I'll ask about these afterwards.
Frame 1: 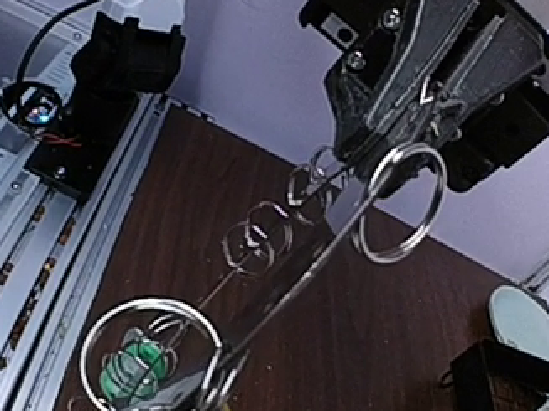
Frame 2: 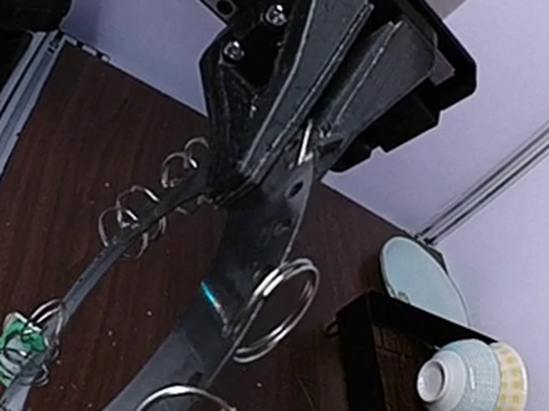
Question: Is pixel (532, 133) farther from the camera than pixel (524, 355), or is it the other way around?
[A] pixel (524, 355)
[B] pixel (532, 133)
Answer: B

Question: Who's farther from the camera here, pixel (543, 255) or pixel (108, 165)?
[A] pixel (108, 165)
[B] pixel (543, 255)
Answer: B

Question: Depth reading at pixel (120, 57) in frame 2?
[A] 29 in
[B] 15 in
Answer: A

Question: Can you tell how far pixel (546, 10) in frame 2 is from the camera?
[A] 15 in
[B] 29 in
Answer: B

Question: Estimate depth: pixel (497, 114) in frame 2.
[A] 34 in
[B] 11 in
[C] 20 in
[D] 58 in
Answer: A

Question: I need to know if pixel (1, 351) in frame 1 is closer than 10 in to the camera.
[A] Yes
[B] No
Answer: B

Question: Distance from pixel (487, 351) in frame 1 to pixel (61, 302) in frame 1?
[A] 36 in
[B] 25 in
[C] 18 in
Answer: C

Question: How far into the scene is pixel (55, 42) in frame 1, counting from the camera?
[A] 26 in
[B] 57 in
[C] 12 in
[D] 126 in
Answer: A

